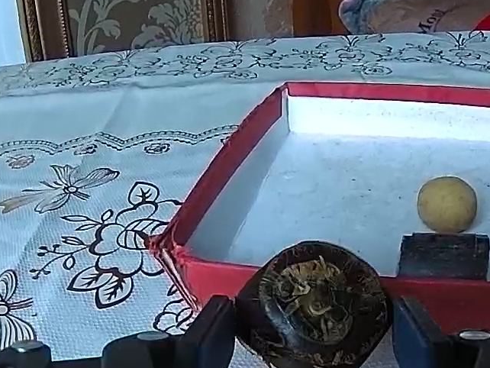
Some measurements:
Q1. Which way would a fan aimed from the small tan round fruit seen at (x=443, y=198) at the dark brown fruit seen at (x=317, y=305) push the air, right or left as seen by the camera?
1. left 2. right
A1. 1

Q2. Moving the dark brown fruit seen at (x=317, y=305) and the small tan round fruit seen at (x=443, y=198) only sideways so that one eclipses the other as seen from the camera, which does the eclipsing, the dark brown fruit seen at (x=317, y=305) or the small tan round fruit seen at (x=443, y=198)?
1. the dark brown fruit 2. the small tan round fruit
A2. 1

Q3. Suppose a haze effect is added that grows stronger toward the bottom of the picture; which of the small tan round fruit seen at (x=443, y=198) or the dark brown fruit seen at (x=317, y=305) looks hazier?
1. the small tan round fruit 2. the dark brown fruit
A3. 2

Q4. Which should a helper touch first if told to work through the objects from left to right in this photo, the dark brown fruit seen at (x=317, y=305) or the small tan round fruit seen at (x=443, y=198)?
1. the small tan round fruit 2. the dark brown fruit
A4. 2

